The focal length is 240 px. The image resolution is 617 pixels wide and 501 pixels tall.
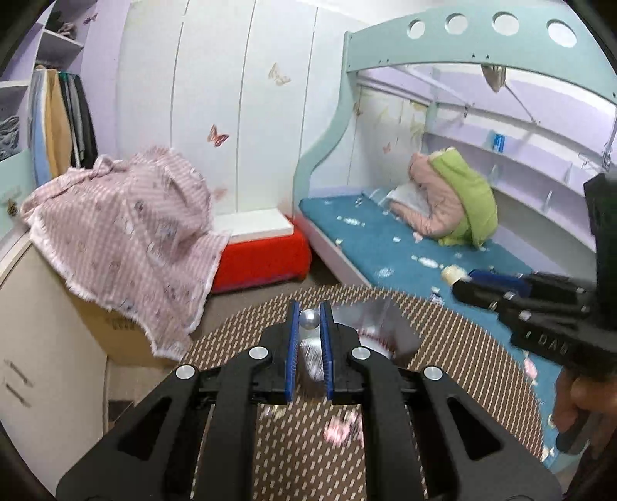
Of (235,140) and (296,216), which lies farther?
(296,216)

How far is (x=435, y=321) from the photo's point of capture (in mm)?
362

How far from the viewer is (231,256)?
119.1cm

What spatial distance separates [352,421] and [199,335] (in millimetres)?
1072

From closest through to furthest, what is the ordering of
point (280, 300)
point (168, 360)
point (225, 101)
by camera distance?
point (280, 300) → point (168, 360) → point (225, 101)

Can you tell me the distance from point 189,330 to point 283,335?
0.899 metres

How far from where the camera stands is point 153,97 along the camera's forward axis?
878 mm

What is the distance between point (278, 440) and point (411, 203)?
1.451 metres

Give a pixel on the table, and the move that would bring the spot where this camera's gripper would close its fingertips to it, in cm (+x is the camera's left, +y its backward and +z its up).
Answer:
(462, 347), offset (-25.8, -17.9, -13.0)

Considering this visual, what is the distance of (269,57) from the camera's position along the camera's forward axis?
102.4 cm

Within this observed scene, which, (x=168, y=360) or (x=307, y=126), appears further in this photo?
(x=307, y=126)

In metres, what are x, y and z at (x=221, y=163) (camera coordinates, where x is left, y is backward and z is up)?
(0.513, -1.263, 0.500)

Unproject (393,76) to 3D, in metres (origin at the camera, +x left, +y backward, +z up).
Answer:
(-0.610, -1.292, 1.240)

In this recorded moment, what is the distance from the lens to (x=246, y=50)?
95.2cm

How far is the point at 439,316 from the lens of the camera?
1.225 feet

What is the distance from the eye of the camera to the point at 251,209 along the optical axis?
1.495 m

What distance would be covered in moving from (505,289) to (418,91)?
77.53 inches

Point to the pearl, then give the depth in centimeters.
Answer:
[310,319], 12.3 centimeters

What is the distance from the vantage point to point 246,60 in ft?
3.241
